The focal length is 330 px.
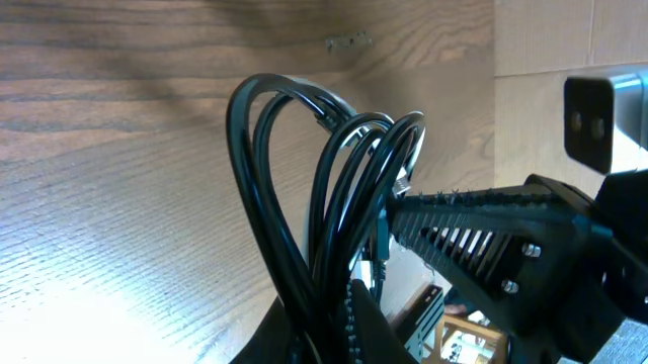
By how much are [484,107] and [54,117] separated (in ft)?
2.406

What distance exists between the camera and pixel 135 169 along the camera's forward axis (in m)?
0.224

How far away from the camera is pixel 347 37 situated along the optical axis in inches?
14.38

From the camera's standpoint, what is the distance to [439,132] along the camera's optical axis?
0.561 metres

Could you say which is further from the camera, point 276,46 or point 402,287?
point 402,287

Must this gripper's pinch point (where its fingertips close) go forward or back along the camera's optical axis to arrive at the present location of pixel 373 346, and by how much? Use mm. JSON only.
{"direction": "back", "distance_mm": 36}

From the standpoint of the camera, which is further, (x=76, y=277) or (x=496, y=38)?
(x=496, y=38)

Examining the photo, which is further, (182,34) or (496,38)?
(496,38)

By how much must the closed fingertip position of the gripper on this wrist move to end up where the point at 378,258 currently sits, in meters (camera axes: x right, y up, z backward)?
(0.027, -0.004, -0.068)

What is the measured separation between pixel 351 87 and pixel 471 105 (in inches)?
15.05

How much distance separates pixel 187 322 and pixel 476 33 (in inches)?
26.64

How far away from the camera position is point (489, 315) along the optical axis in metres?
0.157

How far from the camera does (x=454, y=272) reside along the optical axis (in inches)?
6.30

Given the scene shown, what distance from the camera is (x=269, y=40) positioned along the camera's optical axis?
291 mm

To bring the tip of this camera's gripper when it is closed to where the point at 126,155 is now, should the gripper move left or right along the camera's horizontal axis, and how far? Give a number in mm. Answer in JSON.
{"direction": "left", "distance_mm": 133}

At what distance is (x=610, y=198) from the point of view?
143 millimetres

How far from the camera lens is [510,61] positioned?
27.77 inches

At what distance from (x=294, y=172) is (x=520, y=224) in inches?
8.72

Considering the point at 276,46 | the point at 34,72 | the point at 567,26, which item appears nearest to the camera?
the point at 34,72

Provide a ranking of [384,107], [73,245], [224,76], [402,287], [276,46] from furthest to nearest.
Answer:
[402,287]
[384,107]
[276,46]
[224,76]
[73,245]

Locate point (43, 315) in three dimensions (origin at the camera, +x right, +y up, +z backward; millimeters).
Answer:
(-170, -80, -196)

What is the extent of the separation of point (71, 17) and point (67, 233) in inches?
5.04

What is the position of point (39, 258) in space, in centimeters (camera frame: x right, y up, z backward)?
(-16.9, -4.5, -19.2)

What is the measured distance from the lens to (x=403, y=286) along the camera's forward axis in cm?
52.8

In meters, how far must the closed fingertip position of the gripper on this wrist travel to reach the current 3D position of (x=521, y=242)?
0.105

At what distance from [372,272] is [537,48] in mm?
723

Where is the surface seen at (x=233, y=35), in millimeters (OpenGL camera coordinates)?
(-75, 119, -265)
